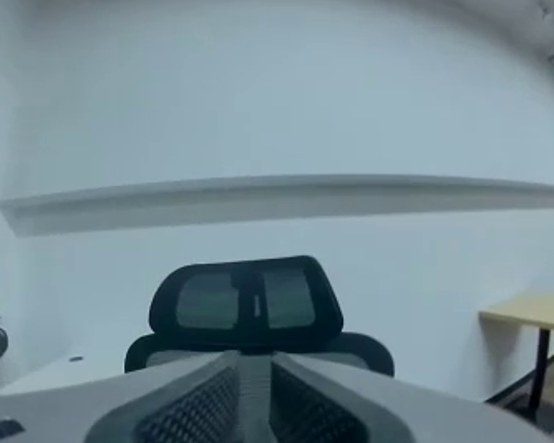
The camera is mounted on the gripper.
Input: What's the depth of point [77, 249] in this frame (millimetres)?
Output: roughly 873 millimetres
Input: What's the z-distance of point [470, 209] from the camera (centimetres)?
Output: roughly 125.1 centimetres
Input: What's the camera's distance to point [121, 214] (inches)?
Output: roughly 36.8 inches
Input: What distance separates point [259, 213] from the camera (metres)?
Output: roughly 1.036 metres
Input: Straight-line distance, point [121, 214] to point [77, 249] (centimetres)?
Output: roughly 25.8 centimetres
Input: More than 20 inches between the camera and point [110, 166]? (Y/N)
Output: Y
